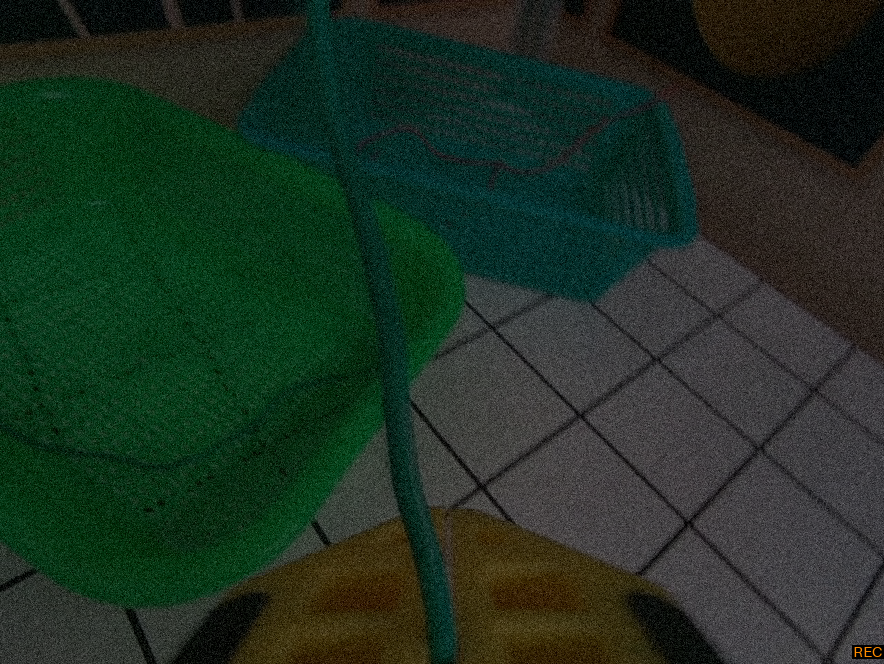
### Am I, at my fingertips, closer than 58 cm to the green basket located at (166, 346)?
Yep

